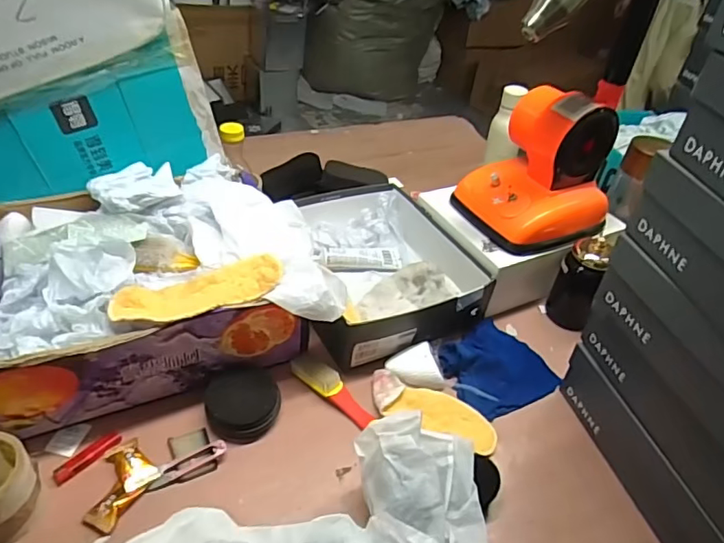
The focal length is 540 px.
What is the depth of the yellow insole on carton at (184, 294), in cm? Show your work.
Endpoints: (107, 314), (283, 272)
Physical span ≈ 21.9 cm
Span in the image = √((283 − 107)² + (314 − 272)²) = 181 px
Depth = focal length × physical span / span in the image = 540 × 21.9 / 181 = 65.3 cm
